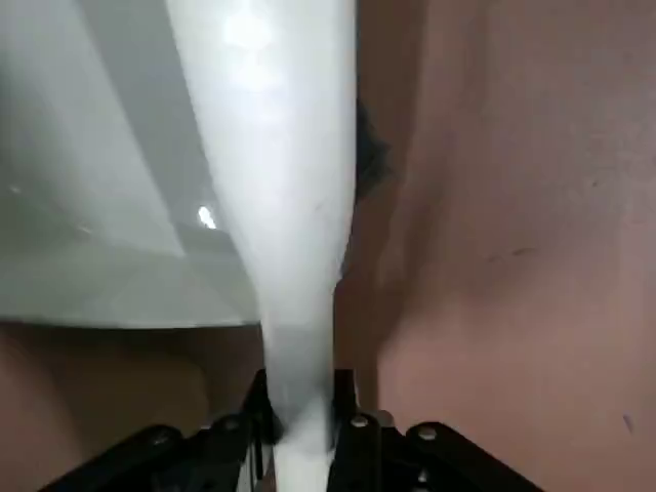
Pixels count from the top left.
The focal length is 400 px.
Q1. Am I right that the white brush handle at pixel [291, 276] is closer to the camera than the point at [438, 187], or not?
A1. Yes

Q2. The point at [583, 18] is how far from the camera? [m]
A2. 0.129 metres

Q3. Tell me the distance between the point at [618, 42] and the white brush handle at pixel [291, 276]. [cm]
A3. 13.3 centimetres

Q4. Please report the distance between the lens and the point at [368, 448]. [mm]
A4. 96 millimetres

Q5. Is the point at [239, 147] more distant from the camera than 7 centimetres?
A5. Yes

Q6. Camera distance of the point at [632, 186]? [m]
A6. 0.147 metres

